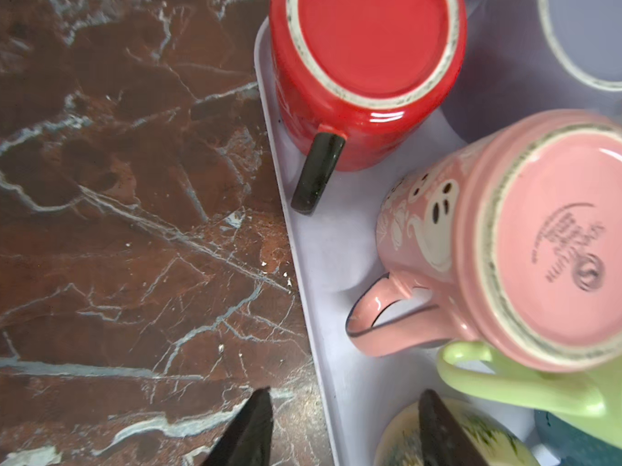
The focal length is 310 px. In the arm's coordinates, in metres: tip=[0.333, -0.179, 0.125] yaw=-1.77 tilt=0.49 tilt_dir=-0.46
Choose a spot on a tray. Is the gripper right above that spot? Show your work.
Tray: at (367, 387)
Where the gripper would land: (323, 316)
Error right in the image ≈ 0.030 m
Error up in the image ≈ -0.048 m
Image right, in the arm's axes = (cos(yaw), sin(yaw)) = (cos(-1.77), sin(-1.77)) = (-0.198, -0.980)
Image up, in the arm's axes = (-sin(yaw), cos(yaw)) = (0.980, -0.198)
Move = error right × image right + error up × image up = 0.030 × (-0.198, -0.980) + (-0.048) × (0.980, -0.198) = (-0.053, -0.020) m
Goal = tip + move = (0.333, -0.179) + (-0.053, -0.020) = (0.280, -0.199) m
Distance to move = √((-0.053)² + (-0.020)²) = 0.057 m
Lined up (within 0.02 m)? 0.057 ≥ 0.02, so no
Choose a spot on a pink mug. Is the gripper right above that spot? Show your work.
Pink mug: at (531, 228)
Where the gripper would land: (323, 316)
Error right in the image ≈ 0.061 m
Error up in the image ≈ 0.052 m
Image right, in the arm's axes = (cos(yaw), sin(yaw)) = (cos(-1.77), sin(-1.77)) = (-0.198, -0.980)
Image up, in the arm's axes = (-sin(yaw), cos(yaw)) = (0.980, -0.198)
Move = error right × image right + error up × image up = 0.061 × (-0.198, -0.980) + 0.052 × (0.980, -0.198) = (0.039, -0.070) m
Goal = tip + move = (0.333, -0.179) + (0.039, -0.070) = (0.372, -0.249) m
Distance to move = √(0.039² + (-0.070)²) = 0.080 m
Lined up (within 0.02 m)? 0.080 ≥ 0.02, so no
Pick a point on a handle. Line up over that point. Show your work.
Handle: at (328, 145)
Where the gripper would land: (323, 316)
Error right in the image ≈ -0.002 m
Error up in the image ≈ 0.087 m
Image right, in the arm's axes = (cos(yaw), sin(yaw)) = (cos(-1.77), sin(-1.77)) = (-0.198, -0.980)
Image up, in the arm's axes = (-sin(yaw), cos(yaw)) = (0.980, -0.198)
Move = error right × image right + error up × image up = -0.002 × (-0.198, -0.980) + 0.087 × (0.980, -0.198) = (0.086, -0.015) m
Goal = tip + move = (0.333, -0.179) + (0.086, -0.015) = (0.419, -0.194) m
Distance to move = √(0.086² + (-0.015)²) = 0.087 m
Lined up to begin with (within 0.02 m)? 0.087 ≥ 0.02, so no
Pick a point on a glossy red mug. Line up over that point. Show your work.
Glossy red mug: at (367, 23)
Where the gripper would land: (323, 316)
Error right in the image ≈ 0.012 m
Error up in the image ≈ 0.129 m
Image right, in the arm's axes = (cos(yaw), sin(yaw)) = (cos(-1.77), sin(-1.77)) = (-0.198, -0.980)
Image up, in the arm's axes = (-sin(yaw), cos(yaw)) = (0.980, -0.198)
Move = error right × image right + error up × image up = 0.012 × (-0.198, -0.980) + 0.129 × (0.980, -0.198) = (0.124, -0.037) m
Goal = tip + move = (0.333, -0.179) + (0.124, -0.037) = (0.457, -0.216) m
Distance to move = √(0.124² + (-0.037)²) = 0.129 m
Lined up to begin with (within 0.02 m)? 0.129 ≥ 0.02, so no
